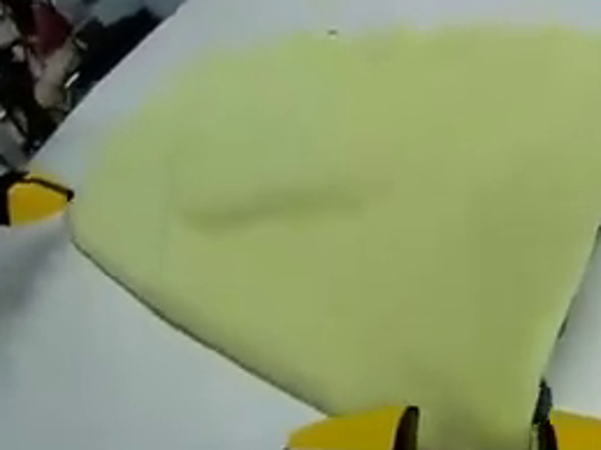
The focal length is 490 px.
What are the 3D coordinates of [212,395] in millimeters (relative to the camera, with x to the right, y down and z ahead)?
(-40, 70, 195)

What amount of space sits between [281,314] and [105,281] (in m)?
0.152

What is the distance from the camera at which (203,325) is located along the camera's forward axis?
0.222m

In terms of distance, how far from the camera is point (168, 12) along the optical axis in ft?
7.408

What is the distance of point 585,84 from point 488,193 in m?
0.075

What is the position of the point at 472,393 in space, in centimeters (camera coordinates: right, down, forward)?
(4.9, 5.2, 13.5)

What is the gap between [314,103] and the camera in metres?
0.287

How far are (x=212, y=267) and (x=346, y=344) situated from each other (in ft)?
0.302

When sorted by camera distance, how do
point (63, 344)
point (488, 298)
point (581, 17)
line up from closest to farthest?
point (488, 298)
point (581, 17)
point (63, 344)

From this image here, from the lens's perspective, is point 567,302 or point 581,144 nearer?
point 567,302

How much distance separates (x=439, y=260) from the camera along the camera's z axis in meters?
0.170

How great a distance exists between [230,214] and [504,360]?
16.2 centimetres

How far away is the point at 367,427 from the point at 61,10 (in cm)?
403.4

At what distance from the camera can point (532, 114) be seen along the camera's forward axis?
0.190m

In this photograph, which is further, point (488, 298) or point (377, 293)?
point (377, 293)

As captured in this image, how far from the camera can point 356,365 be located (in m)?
0.167

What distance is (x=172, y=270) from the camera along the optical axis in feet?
0.845

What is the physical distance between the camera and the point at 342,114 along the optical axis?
263 mm

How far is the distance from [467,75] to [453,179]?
3.00 inches

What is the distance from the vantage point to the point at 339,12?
393mm

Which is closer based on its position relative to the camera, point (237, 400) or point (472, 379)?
point (472, 379)

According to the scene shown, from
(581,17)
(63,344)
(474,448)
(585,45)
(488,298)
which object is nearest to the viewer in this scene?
(474,448)

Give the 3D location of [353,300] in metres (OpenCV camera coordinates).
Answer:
(0.019, 0.028, 0.182)
